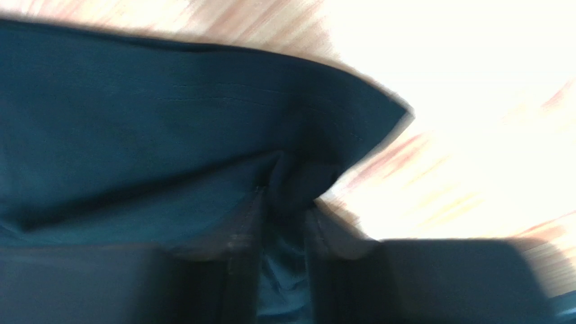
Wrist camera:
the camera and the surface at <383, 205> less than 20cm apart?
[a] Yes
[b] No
a

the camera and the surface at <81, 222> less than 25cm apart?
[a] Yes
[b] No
a

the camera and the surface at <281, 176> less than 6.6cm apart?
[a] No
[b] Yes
a

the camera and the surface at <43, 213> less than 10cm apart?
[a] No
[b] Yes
a

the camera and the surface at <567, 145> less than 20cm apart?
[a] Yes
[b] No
a

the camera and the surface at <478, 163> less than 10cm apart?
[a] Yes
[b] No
b

